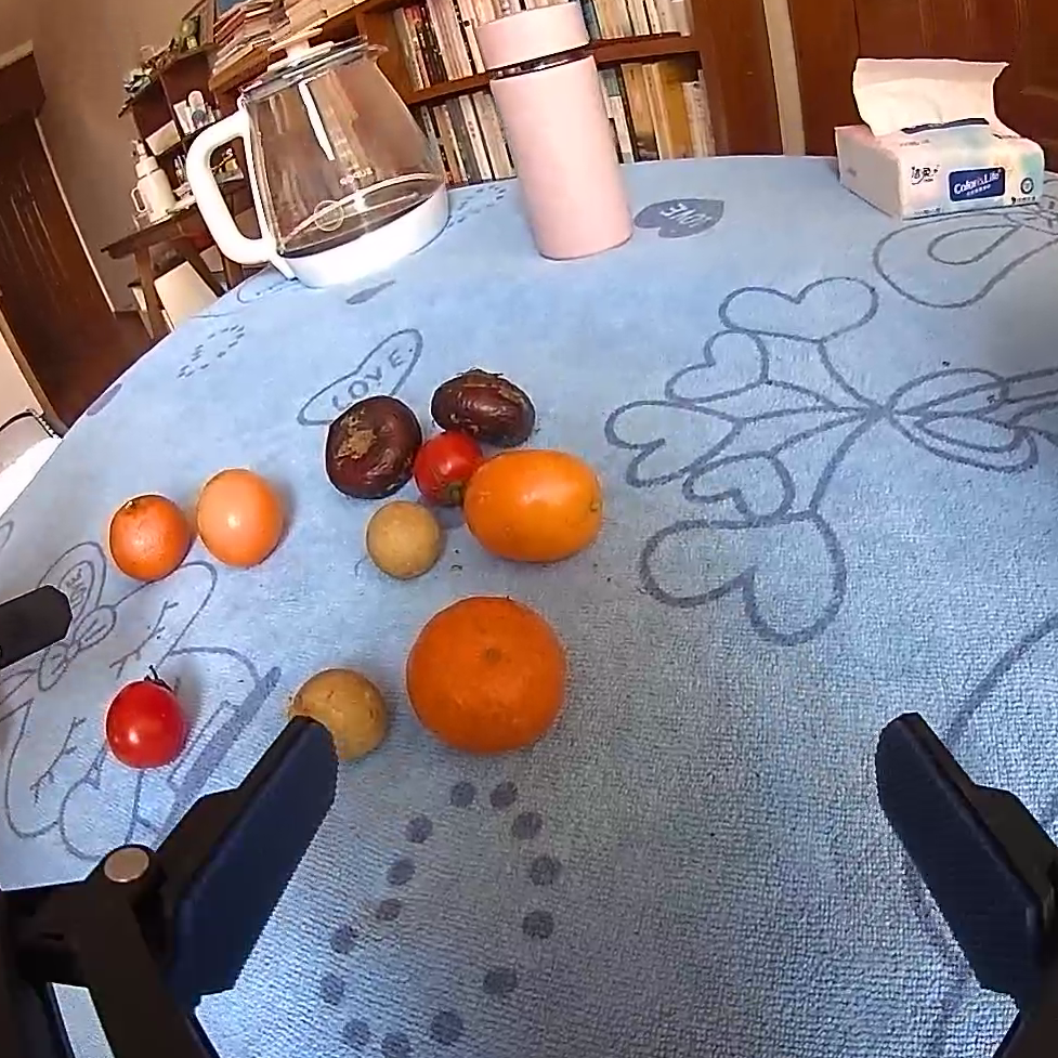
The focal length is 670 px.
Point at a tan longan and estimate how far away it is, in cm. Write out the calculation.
Position in the image: (405, 539)
Opposite edges: (405, 500), (405, 579)
Apparent size = 579 - 500 = 79 px
True size ~ 2.6 cm
Depth = focal length * true size / apparent size = 670 * 2.6 / 79 = 22.1 cm
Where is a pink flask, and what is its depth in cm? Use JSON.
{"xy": [559, 135], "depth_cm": 33.6}
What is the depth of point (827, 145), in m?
1.036
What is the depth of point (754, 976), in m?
0.110
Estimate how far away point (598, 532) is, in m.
0.204
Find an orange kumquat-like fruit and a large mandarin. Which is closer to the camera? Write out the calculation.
Orange kumquat-like fruit: at (531, 507), depth ~ 19.1 cm
Large mandarin: at (484, 674), depth ~ 14.8 cm
Comparison: 14.8 < 19.1
Closer: large mandarin
